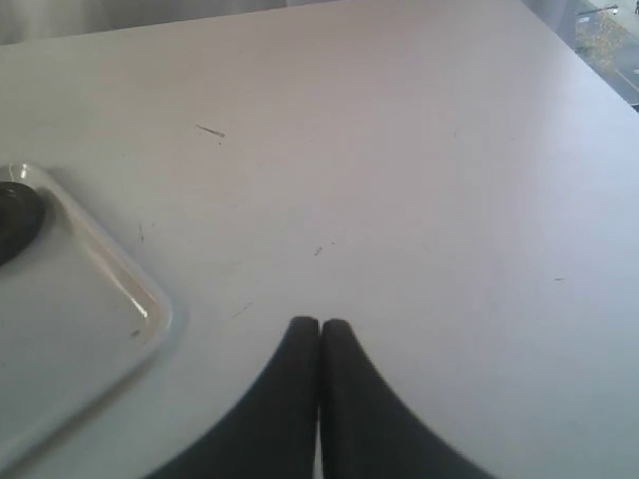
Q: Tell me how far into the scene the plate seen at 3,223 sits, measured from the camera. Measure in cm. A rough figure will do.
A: approximately 35 centimetres
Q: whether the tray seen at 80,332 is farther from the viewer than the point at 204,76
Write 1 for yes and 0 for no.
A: 0
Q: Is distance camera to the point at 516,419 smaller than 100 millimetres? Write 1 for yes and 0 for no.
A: 0
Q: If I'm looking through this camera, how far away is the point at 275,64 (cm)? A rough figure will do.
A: approximately 50 centimetres
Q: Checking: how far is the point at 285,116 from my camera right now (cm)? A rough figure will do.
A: approximately 43 centimetres
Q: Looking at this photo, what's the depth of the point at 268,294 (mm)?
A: approximately 302 millimetres
